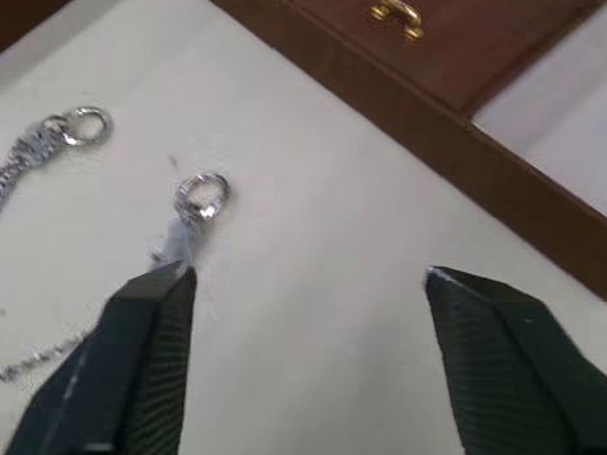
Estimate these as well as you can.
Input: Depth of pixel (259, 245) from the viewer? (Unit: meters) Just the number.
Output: 0.172
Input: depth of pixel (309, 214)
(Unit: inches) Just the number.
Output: 7.0
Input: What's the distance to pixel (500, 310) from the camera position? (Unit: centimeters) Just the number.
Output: 7.8
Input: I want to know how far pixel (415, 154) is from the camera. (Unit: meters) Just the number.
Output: 0.185
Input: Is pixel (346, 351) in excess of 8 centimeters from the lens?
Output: Yes
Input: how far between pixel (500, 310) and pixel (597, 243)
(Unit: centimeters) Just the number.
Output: 8.1
